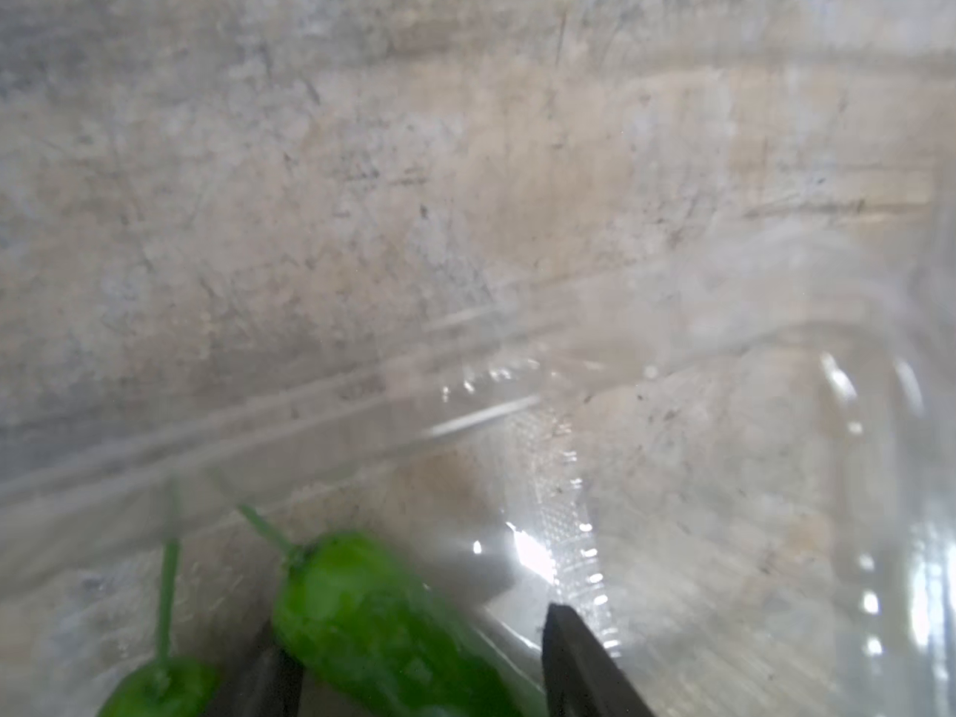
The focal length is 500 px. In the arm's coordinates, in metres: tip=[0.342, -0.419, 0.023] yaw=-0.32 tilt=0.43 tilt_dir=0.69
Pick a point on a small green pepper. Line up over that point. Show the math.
Small green pepper: pixel (361, 621)
Spot straight below the gripper: (427, 638)
Gap right in the image ≈ -0.014 m
Gap up in the image ≈ 0.012 m
Image right, in the arm's axes = (cos(yaw), sin(yaw)) = (cos(-0.32), sin(-0.32)) = (0.949, -0.315)
Image up, in the arm's axes = (-sin(yaw), cos(yaw)) = (0.315, 0.949)
Move = gap right × image right + gap up × image up = -0.014 × (0.949, -0.315) + 0.012 × (0.315, 0.949) = (-0.010, 0.016) m
Target = tip + move = (0.342, -0.419) + (-0.010, 0.016) = (0.332, -0.403) m
Distance to move = √((-0.010)² + 0.016²) = 0.019 m
Lined up to begin with (within 0.02 m)? 0.019 < 0.02, so yes
